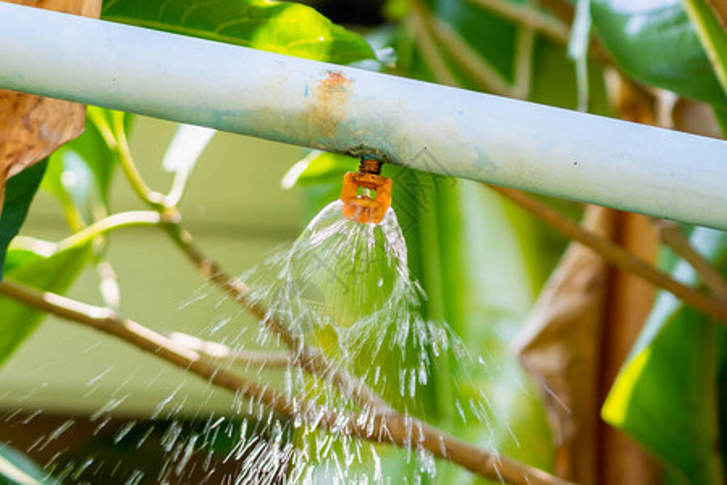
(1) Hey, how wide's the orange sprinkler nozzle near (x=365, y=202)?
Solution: ~0.6 inches
